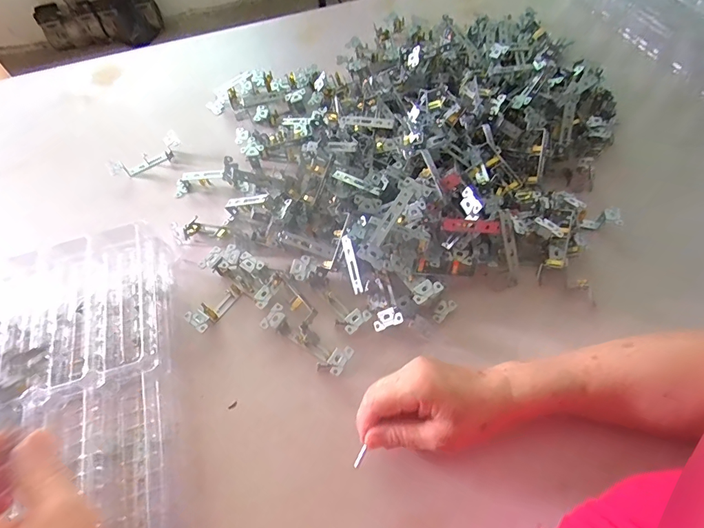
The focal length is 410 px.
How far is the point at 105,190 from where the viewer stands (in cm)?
59.9

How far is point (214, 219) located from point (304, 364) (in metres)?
0.24

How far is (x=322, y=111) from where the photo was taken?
610mm

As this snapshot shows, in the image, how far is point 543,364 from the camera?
373 mm

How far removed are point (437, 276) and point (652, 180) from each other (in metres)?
0.35

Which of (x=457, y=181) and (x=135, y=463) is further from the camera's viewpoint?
(x=457, y=181)

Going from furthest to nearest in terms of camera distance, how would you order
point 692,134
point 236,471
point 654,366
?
point 692,134
point 236,471
point 654,366

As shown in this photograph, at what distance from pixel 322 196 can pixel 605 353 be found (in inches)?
14.06

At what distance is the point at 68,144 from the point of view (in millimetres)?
654

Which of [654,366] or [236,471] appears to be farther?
[236,471]

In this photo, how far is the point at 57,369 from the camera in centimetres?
40.5

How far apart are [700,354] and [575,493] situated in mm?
163

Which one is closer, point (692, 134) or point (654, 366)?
point (654, 366)

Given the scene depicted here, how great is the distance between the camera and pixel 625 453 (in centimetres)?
37.3

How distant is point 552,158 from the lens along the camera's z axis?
536mm

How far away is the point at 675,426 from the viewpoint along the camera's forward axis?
348mm

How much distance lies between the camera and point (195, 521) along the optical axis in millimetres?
378

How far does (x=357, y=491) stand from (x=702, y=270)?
1.665 ft

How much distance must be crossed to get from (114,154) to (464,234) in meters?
0.54

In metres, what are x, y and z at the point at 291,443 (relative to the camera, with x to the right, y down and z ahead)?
(-0.061, 0.180, 0.408)

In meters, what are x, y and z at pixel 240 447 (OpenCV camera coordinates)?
(-0.113, 0.185, 0.410)

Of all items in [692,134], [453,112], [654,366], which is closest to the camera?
[654,366]

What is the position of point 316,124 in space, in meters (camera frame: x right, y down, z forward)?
(-0.051, -0.199, 0.582)
